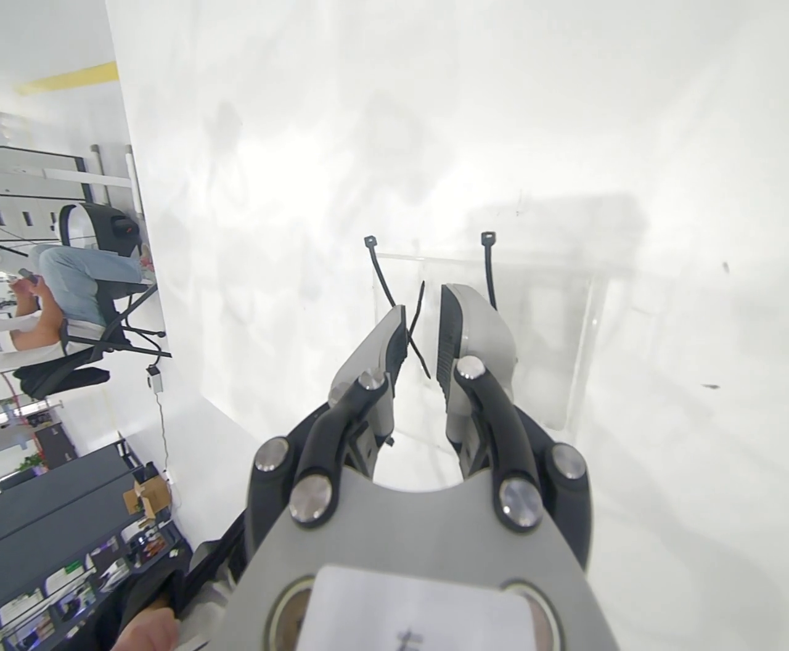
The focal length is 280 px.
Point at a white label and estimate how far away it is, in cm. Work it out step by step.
Pixel: (426, 607)
Edges: (307, 608), (539, 608)
Apparent span = 539 − 307 = 232 px
True span ≈ 4.0 cm
Depth = focal length × true span / apparent span = 280 × 4.0 / 232 = 4.8 cm
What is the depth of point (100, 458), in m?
3.49
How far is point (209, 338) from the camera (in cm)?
33.1
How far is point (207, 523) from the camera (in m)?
2.98
